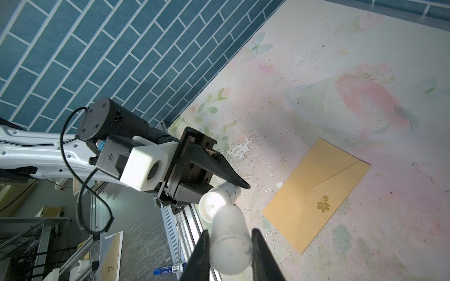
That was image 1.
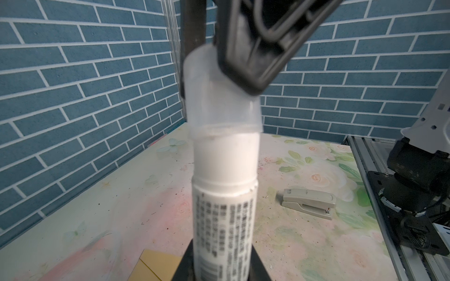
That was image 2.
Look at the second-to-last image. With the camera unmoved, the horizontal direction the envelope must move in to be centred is left.
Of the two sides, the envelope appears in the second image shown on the left.
